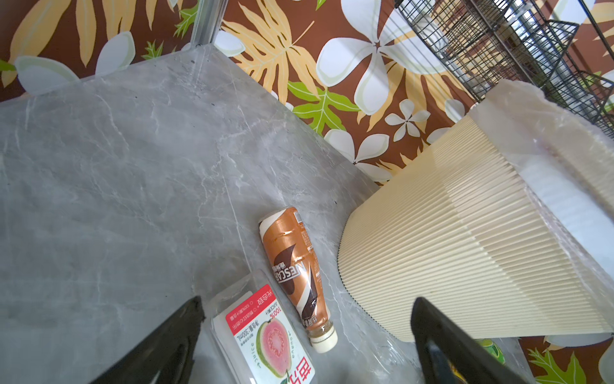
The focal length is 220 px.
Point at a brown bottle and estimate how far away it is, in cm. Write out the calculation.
Pixel: (295, 266)
Edges: (282, 289), (320, 274)
Size in the image = √((320 − 282)² + (289 − 274)²) = 41 px
True size ≈ 4.9 cm
Distance = focal length × true size ÷ size in the image = 220 × 4.9 ÷ 41 = 26.3 cm
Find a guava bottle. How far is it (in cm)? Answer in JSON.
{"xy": [265, 332], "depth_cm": 19.9}
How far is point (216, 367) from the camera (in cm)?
20.3
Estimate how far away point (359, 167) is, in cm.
63.2
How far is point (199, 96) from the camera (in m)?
0.376
